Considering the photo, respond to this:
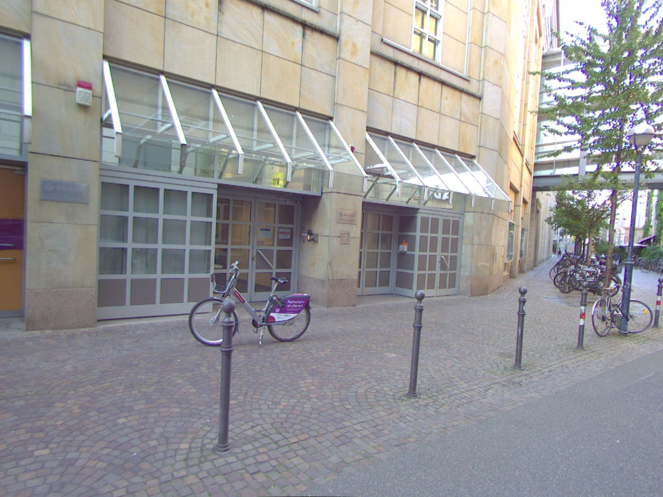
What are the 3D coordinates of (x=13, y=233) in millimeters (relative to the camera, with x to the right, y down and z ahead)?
(-4905, -218, 6055)

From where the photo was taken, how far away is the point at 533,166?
26.3m

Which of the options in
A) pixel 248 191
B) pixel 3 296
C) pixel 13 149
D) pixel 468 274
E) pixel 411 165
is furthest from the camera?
pixel 468 274

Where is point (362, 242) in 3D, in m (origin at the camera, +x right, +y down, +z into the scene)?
(0.82, -0.16, 10.81)

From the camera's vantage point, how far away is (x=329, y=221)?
28.2 ft

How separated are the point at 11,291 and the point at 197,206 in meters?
3.15

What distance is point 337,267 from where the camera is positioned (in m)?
8.81

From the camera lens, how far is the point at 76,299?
5.73 m

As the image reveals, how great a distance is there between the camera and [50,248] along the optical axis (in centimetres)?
549

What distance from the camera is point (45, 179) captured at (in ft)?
17.8

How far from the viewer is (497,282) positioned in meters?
15.1

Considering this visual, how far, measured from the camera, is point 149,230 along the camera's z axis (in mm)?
6812

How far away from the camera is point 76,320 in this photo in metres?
5.72

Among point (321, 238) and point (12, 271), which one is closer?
point (12, 271)

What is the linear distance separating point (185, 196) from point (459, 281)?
330 inches

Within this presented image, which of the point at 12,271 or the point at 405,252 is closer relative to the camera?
the point at 12,271

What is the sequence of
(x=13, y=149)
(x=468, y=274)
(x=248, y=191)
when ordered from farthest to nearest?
(x=468, y=274)
(x=248, y=191)
(x=13, y=149)

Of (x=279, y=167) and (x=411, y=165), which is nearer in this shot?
(x=279, y=167)

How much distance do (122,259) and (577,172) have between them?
77.4ft

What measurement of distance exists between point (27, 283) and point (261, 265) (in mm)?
4403

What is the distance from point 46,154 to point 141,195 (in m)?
1.53

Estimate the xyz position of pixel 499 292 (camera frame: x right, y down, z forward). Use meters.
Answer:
(5.07, 1.27, 12.62)

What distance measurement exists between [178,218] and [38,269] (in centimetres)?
227
